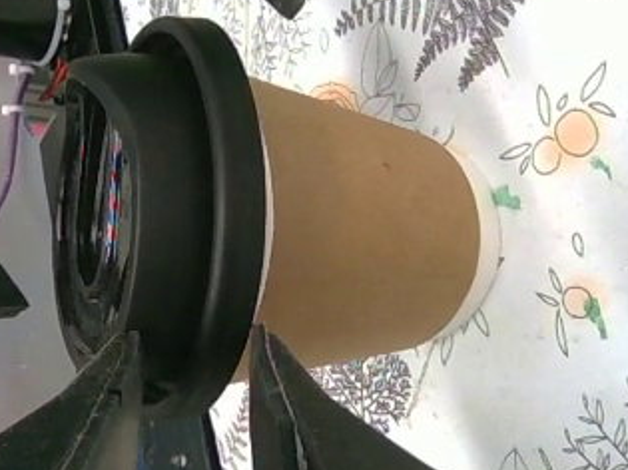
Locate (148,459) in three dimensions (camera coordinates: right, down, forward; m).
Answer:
(-0.082, 0.111, 0.380)

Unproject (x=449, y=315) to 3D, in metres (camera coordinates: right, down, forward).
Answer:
(0.036, 0.022, 0.220)

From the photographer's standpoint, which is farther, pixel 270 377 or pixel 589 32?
pixel 589 32

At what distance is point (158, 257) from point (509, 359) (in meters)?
0.118

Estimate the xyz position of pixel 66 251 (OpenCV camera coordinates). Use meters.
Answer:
(-0.061, 0.004, 0.188)

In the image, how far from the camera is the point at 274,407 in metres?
0.106

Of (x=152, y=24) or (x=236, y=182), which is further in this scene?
(x=152, y=24)

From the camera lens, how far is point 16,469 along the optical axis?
3.13 inches

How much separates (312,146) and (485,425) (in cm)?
10.1

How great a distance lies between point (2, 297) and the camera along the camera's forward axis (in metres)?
0.169

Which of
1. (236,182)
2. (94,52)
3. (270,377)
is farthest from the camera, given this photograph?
(94,52)

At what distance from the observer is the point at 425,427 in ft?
0.798

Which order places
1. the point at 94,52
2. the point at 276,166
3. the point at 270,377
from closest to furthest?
the point at 270,377
the point at 276,166
the point at 94,52

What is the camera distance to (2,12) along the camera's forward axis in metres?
0.434

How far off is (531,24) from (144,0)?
0.243m

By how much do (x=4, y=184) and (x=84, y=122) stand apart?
42.3 centimetres

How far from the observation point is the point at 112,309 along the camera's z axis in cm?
15.9

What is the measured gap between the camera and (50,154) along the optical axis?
1.637ft

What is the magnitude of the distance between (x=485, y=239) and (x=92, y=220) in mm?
109

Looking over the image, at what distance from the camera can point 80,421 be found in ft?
0.313

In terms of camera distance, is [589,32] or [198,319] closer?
[198,319]

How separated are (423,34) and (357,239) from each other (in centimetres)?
9.9

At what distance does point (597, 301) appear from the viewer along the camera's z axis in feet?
0.669
